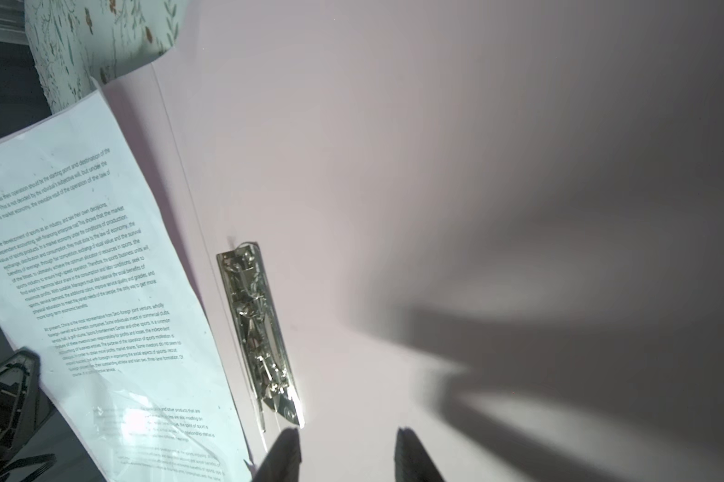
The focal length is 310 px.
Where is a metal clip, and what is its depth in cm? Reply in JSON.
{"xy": [242, 271], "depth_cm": 16.5}
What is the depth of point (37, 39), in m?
0.470
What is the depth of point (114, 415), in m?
0.279
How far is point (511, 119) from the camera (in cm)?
6.8
